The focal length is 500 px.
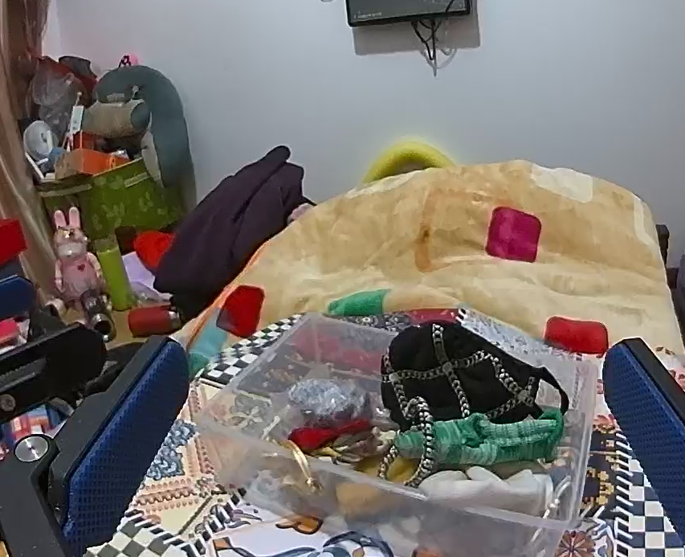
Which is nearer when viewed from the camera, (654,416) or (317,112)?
(654,416)

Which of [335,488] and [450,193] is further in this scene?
[450,193]

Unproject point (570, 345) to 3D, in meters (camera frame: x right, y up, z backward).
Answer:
(0.286, -0.092, -0.582)

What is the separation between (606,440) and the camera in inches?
14.17

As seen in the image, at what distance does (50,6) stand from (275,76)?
1.342 meters

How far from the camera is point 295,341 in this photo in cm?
43.4

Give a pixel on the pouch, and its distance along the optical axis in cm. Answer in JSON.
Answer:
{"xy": [455, 381], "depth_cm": 37.7}

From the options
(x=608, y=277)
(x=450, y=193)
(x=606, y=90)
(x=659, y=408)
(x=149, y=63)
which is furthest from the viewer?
(x=149, y=63)

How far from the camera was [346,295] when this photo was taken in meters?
0.783

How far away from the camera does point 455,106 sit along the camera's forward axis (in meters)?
1.501

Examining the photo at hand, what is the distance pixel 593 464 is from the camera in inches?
13.42

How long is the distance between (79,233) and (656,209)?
1.745 m

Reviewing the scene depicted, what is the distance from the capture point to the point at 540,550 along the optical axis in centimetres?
24.3

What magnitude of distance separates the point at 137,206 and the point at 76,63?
730 mm

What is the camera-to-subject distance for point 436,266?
2.569 ft

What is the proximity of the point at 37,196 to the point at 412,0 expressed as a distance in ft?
5.164

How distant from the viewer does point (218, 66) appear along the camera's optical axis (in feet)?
5.655

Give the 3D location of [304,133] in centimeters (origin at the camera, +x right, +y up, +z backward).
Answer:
(-14.1, 51.5, -173.1)
